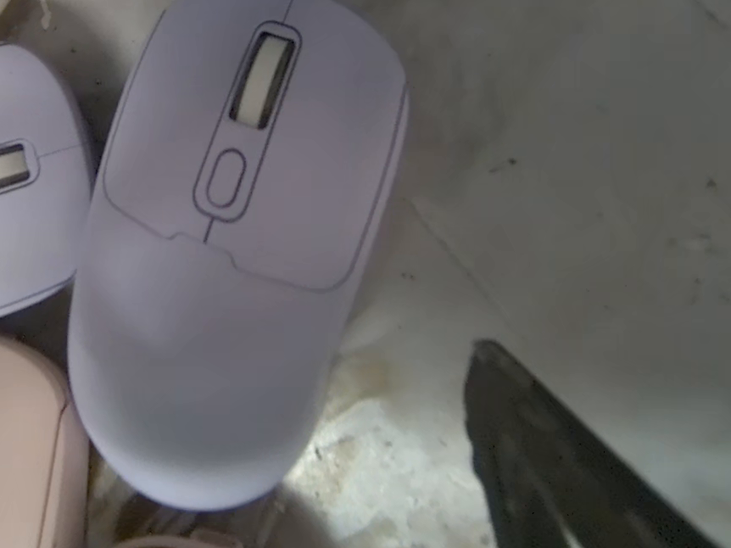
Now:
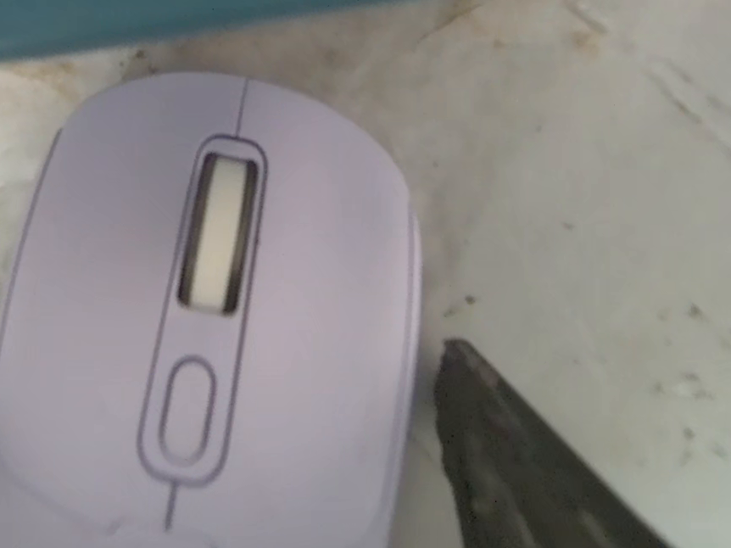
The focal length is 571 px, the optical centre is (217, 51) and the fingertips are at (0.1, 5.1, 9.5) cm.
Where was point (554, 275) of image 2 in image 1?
[585, 147]
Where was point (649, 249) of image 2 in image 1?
[672, 132]
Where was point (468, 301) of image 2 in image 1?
[510, 162]
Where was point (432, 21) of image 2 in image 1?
out of view
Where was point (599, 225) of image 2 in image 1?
[629, 110]
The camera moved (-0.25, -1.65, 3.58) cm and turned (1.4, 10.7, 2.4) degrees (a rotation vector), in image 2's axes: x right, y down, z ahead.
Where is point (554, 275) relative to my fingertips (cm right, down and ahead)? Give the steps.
Match in image 1: (585, 147)
Lens distortion: small
With the camera's turn undone = (585, 147) rotated by (-1.4, -10.7, -2.4) degrees = (453, 140)
Disparity in y = 140 - 275 = -135 px
Pixels from centre = 140 - 51 = 89 px
Depth = (focal length * move down - pixels from centre * move ahead) / disparity = (571 * (-1.65) - 89 * 3.58) / (-135) = (-942.15 - 318.62) / (-135) = -1260.77 / (-135) = 9.3 cm
Right of the camera ~ 5.5 cm
Down from the camera ~ 3.4 cm
Offset = (right, down, depth) - fingertips = (5.5, 3.4, 9.3) - (0.1, 5.1, 9.5) = (5.4, -1.7, -0.2) cm
Between the fingers? no
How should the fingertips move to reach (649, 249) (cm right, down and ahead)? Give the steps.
Match in image 1: (672, 132)
Lens distortion: small
With the camera's turn undone = (672, 132) rotated by (-1.4, -10.7, -2.4) degrees = (523, 121)
Disparity in y = 121 - 249 = -128 px
Pixels from centre = 121 - 51 = 70 px
Depth = (focal length * move down - pixels from centre * move ahead) / disparity = (571 * (-1.65) - 70 * 3.58) / (-128) = (-942.15 - 250.6) / (-128) = -1192.75 / (-128) = 9.3 cm
Right of the camera ~ 7.0 cm
Down from the camera ~ 3.0 cm
Offset = (right, down, depth) - fingertips = (7.0, 3.0, 9.3) - (0.1, 5.1, 9.5) = (6.9, -2.1, -0.2) cm
Between the fingers? no
